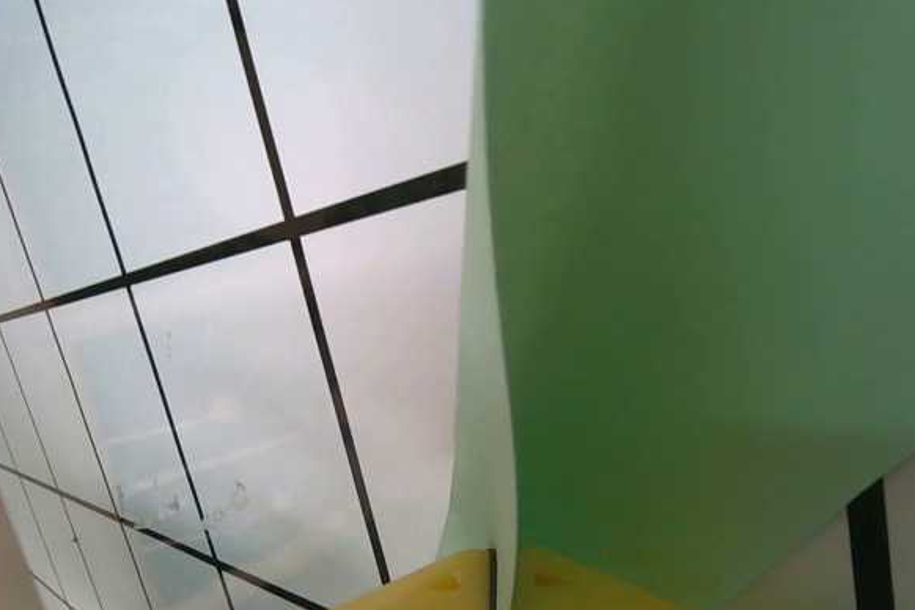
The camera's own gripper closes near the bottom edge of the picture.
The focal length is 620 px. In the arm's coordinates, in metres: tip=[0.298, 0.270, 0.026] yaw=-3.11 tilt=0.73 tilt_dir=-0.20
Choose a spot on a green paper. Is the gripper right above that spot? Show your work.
Green paper: at (739, 159)
Where the gripper would land: (534, 556)
Error right in the image ≈ 0.026 m
Error up in the image ≈ 0.060 m
Image right, in the arm's axes = (cos(yaw), sin(yaw)) = (cos(-3.11), sin(-3.11)) = (-1.000, -0.032)
Image up, in the arm's axes = (-sin(yaw), cos(yaw)) = (0.032, -1.000)
Move = error right × image right + error up × image up = 0.026 × (-1.000, -0.032) + 0.060 × (0.032, -1.000) = (-0.024, -0.061) m
Goal = tip + move = (0.298, 0.270) + (-0.024, -0.061) = (0.274, 0.209) m
Distance to move = √((-0.024)² + (-0.061)²) = 0.066 m
Lined up (within 0.02 m)? 0.066 ≥ 0.02, so no
